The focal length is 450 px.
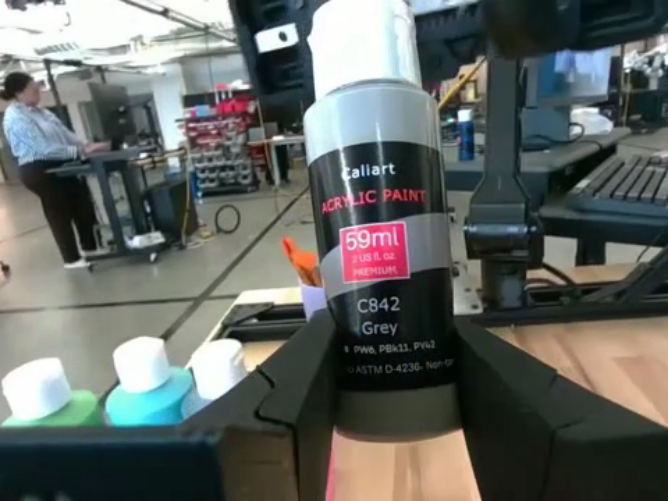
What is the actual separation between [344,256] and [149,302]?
3.315 m

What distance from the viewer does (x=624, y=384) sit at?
1.381 feet

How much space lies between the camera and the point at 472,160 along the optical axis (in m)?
0.932

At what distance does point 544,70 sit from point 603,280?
0.380m

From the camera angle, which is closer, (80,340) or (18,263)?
(80,340)

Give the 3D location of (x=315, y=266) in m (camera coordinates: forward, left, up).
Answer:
(0.410, 0.017, -0.014)

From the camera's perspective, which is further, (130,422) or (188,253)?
(188,253)

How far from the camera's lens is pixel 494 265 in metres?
0.548

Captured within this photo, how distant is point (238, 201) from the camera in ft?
18.656

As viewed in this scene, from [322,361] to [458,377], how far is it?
0.106ft

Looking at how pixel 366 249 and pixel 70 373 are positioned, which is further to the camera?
pixel 70 373

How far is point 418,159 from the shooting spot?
0.317 feet

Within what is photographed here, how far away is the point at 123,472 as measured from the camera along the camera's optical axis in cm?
3.7

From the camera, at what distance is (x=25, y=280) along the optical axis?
12.691ft

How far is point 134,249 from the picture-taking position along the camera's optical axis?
13.011 feet

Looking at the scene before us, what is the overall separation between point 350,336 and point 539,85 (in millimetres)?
815

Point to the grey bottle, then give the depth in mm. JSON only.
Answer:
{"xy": [377, 237], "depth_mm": 94}

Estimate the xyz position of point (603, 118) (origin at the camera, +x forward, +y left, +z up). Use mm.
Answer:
(1127, -693, 339)
